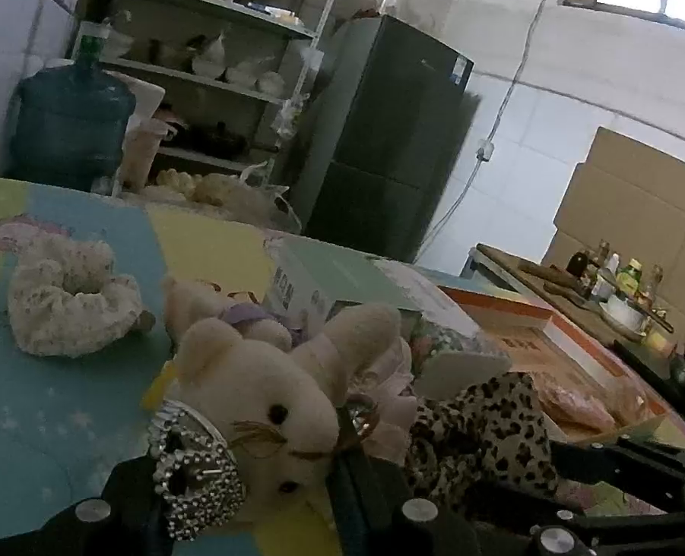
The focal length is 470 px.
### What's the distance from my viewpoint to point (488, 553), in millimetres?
72

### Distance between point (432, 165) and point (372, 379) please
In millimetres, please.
2253

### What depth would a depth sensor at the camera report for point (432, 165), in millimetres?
2266

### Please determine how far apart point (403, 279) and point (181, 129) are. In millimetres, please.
1745

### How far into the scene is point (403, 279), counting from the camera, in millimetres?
353

